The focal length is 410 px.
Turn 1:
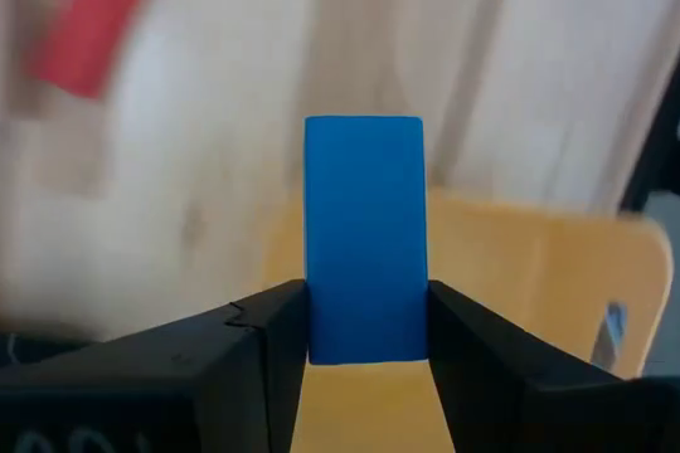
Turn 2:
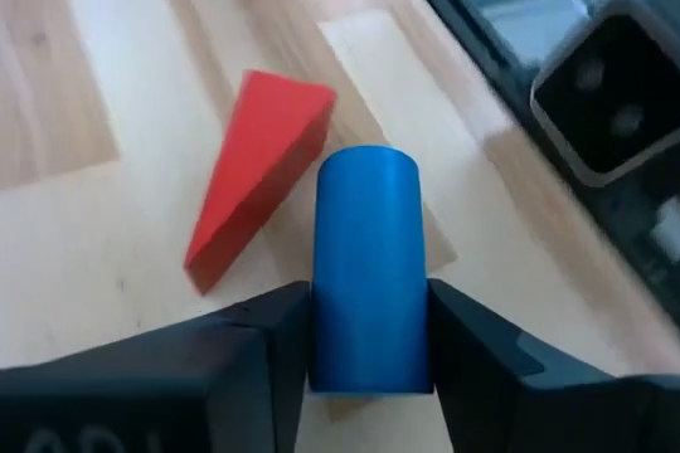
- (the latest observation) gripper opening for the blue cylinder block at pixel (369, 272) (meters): 0.027
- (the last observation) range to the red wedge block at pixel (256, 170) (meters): 0.104
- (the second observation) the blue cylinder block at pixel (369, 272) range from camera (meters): 0.093
